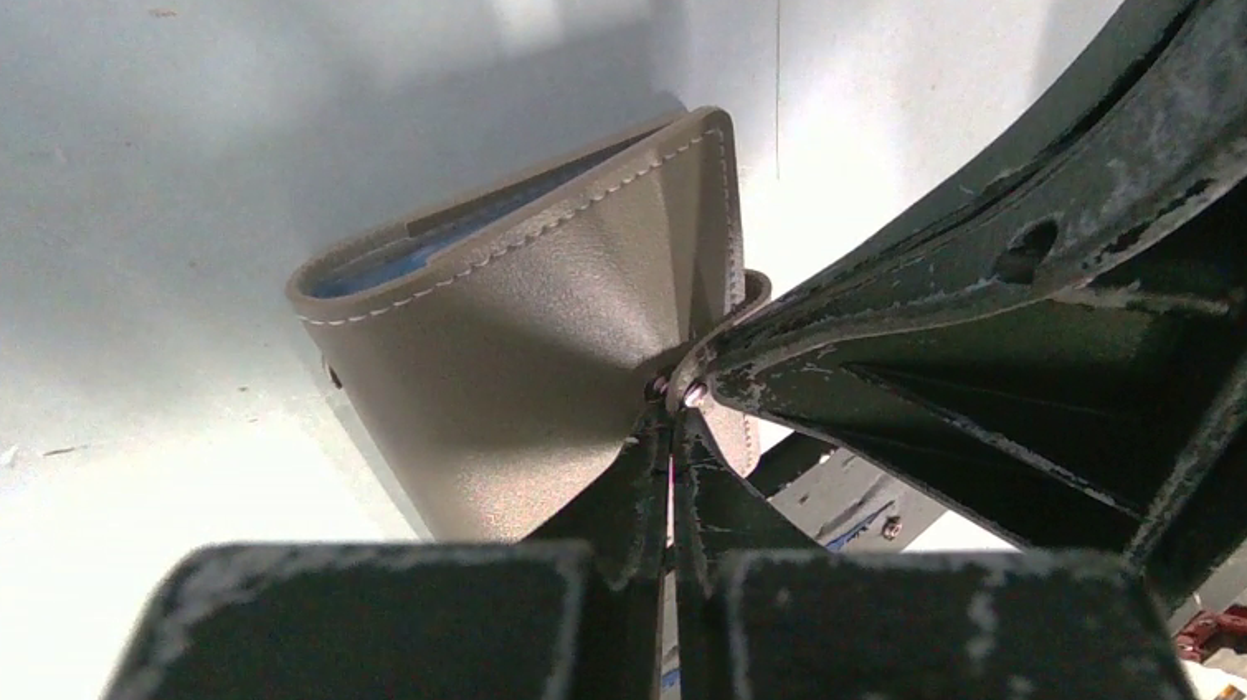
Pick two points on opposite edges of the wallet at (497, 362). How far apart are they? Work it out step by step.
True size: about 7.5 cm
Opposite edges: (361, 416), (743, 268)
Apparent size = sqrt((743 - 361)^2 + (416 - 268)^2) = 410 px
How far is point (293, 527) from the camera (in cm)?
12.7
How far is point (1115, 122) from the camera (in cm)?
7.9
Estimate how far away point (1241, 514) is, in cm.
7.8
